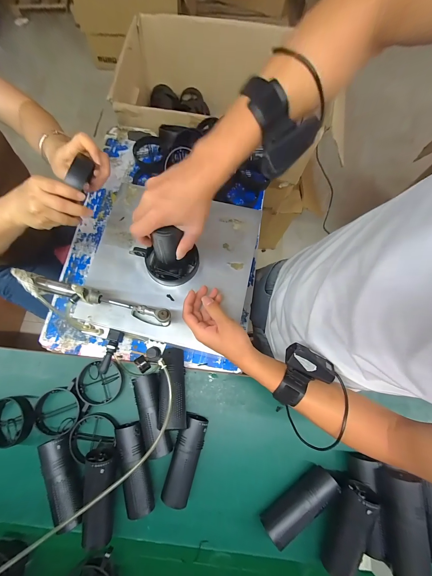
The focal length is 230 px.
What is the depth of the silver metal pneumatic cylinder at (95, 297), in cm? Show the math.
Edges: (16, 279), (171, 320)
True size ≈ 24.9 cm
Apparent size = √((171 − 16)² + (320 − 279)²) = 160 px
Depth = focal length × true size ÷ apparent size = 230 × 24.9 ÷ 160 = 35.8 cm
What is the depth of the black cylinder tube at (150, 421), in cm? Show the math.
Edges: (142, 375), (160, 457)
True size ≈ 17.9 cm
Apparent size = √((160 − 142)² + (457 − 375)²) = 84 px
Depth = focal length × true size ÷ apparent size = 230 × 17.9 ÷ 84 = 49.0 cm
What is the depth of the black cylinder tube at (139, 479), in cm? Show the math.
Edges: (127, 423), (142, 518)
True size ≈ 19.6 cm
Apparent size = √((142 − 127)² + (518 − 423)²) = 96 px
Depth = focal length × true size ÷ apparent size = 230 × 19.6 ÷ 96 = 47.0 cm
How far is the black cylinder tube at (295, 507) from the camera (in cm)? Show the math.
Edges: (268, 535), (331, 474)
True size ≈ 17.2 cm
Apparent size = √((331 − 268)² + (535 − 474)²) = 88 px
Depth = focal length × true size ÷ apparent size = 230 × 17.2 ÷ 88 = 45.0 cm
